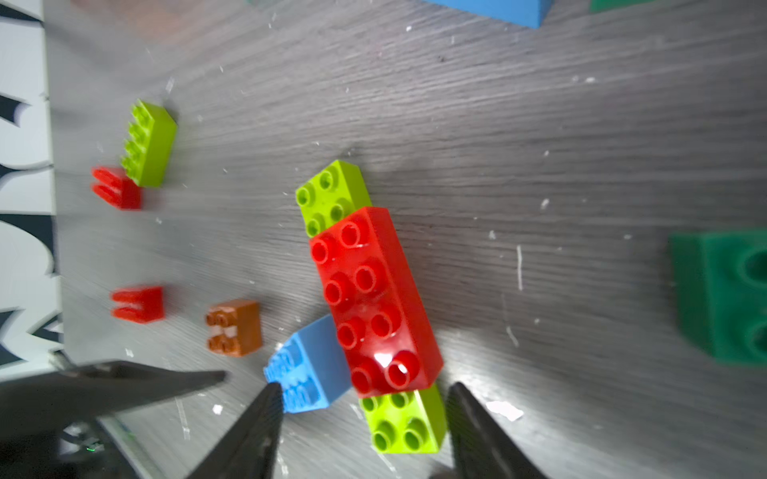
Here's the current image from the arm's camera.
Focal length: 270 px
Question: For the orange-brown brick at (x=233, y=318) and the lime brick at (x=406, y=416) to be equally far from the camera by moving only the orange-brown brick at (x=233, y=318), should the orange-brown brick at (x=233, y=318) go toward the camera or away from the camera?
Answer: toward the camera

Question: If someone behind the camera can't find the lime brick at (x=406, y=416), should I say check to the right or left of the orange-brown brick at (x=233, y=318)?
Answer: right

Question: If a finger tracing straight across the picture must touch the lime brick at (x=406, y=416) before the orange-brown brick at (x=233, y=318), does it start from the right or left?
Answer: right

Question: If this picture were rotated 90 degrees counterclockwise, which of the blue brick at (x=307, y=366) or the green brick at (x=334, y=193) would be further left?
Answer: the green brick

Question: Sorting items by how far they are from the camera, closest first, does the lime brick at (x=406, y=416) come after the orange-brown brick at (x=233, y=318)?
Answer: no

